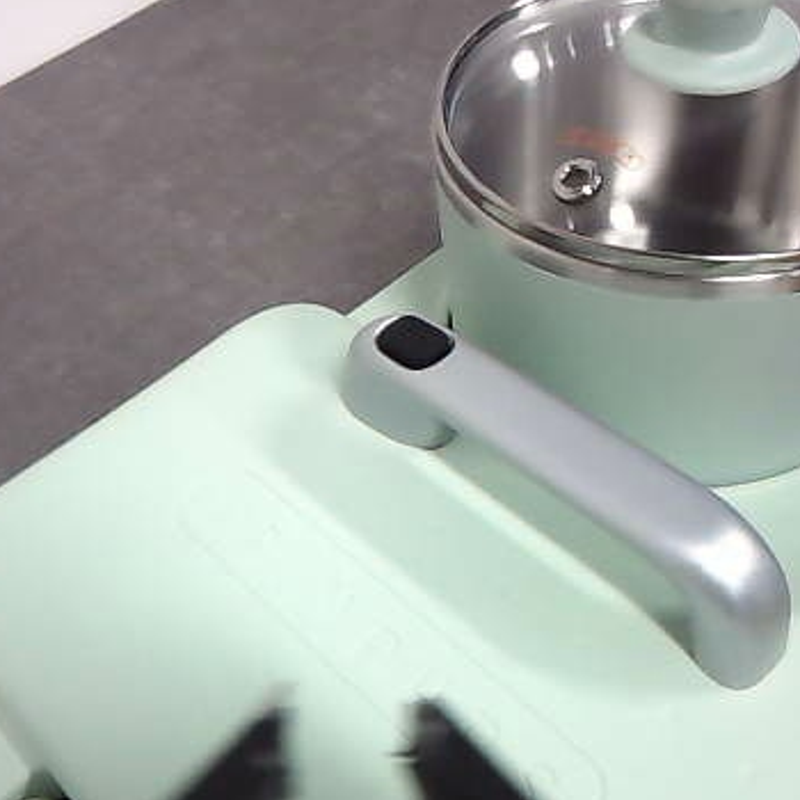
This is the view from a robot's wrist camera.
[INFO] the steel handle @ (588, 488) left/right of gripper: Right.
